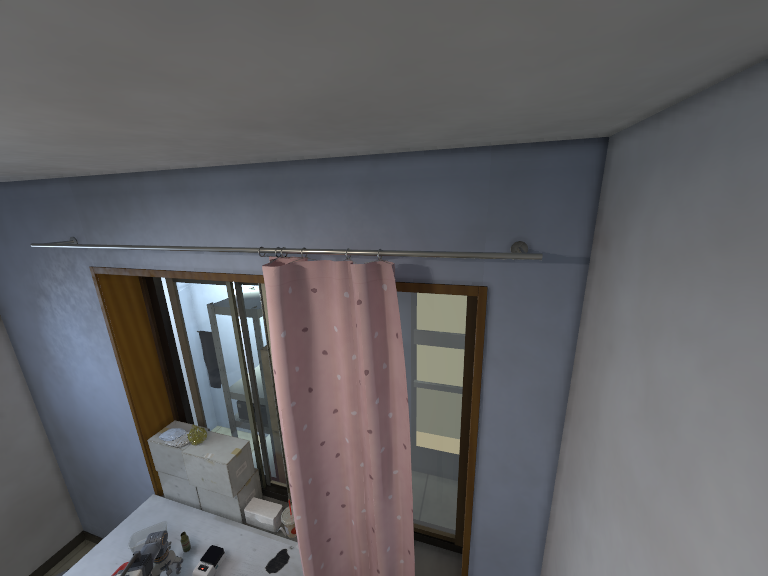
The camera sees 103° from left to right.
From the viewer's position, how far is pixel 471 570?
1320 millimetres

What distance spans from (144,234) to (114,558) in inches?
64.84

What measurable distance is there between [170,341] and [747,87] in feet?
7.576

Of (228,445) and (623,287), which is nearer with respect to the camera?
(623,287)

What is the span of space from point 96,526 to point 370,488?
8.418ft

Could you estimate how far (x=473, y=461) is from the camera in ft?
3.804

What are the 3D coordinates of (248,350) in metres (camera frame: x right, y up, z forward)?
(-0.732, -0.338, 1.652)

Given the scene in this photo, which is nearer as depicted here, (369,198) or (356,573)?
(369,198)

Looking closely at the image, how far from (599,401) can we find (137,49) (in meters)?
1.038

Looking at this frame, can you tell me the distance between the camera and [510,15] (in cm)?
25.8

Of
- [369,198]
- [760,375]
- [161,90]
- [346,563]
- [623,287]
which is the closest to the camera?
[760,375]

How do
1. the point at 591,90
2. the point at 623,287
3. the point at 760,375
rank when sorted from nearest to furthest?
the point at 760,375 < the point at 591,90 < the point at 623,287

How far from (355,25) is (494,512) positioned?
1.527 m

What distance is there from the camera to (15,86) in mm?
377

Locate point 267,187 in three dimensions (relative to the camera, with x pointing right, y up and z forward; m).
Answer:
(-0.426, 0.367, 1.118)

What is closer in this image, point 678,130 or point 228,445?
point 678,130

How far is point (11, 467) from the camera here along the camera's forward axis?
1.966 meters

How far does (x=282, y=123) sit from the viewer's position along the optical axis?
0.580 metres

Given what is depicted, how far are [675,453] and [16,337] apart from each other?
10.108 ft

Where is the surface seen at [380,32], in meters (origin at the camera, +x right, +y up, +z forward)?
(-0.003, 0.233, 0.279)

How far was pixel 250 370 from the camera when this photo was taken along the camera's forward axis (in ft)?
5.535

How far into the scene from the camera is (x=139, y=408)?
1750 mm

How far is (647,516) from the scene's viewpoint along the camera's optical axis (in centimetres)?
53.6
